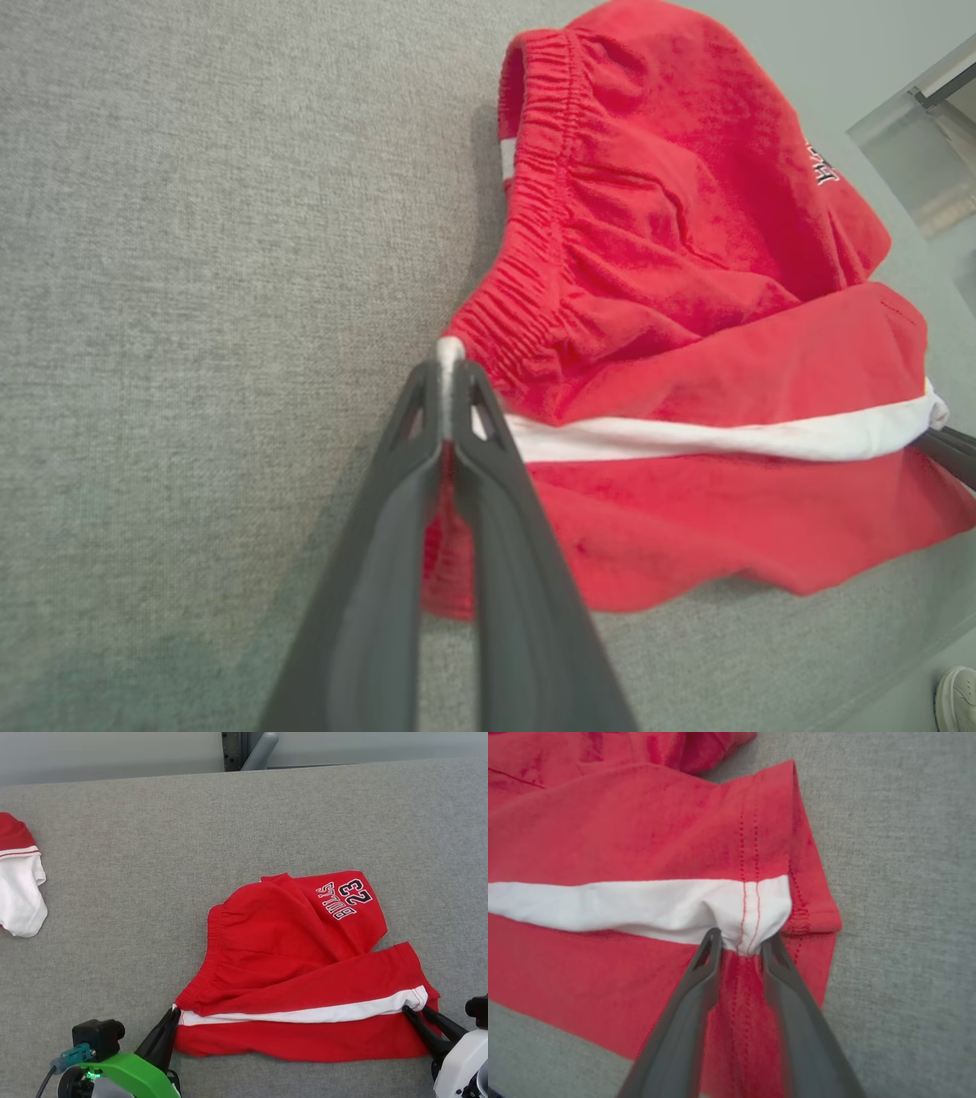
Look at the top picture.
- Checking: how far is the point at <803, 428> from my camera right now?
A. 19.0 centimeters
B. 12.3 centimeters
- A
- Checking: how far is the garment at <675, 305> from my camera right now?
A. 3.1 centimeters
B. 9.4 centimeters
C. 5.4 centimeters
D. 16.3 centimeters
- D
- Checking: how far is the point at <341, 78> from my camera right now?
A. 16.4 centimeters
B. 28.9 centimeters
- A
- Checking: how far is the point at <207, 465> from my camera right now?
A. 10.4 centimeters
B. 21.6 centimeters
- A
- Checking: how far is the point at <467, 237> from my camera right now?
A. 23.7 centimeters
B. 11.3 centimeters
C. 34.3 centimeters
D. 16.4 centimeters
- D
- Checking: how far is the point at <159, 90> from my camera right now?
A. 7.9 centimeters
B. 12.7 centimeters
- B
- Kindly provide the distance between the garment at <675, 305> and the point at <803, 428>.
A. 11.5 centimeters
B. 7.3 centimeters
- B
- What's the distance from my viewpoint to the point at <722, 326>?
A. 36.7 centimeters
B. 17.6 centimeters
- B
